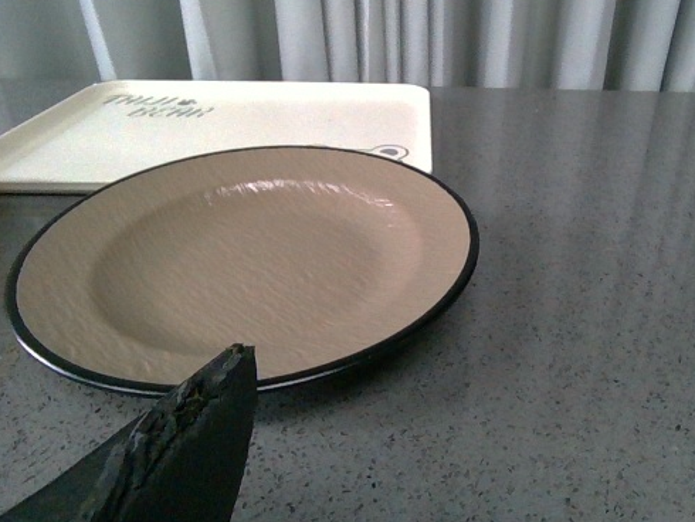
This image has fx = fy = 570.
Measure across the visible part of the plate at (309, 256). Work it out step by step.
Real size ≈ 21.2 cm
Edges: (10, 278), (475, 260)
Size in pixels = sqrt((475 - 10)^2 + (278 - 260)^2) = 465 px
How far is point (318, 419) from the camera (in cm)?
24.9
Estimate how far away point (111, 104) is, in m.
0.624
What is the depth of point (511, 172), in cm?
49.0
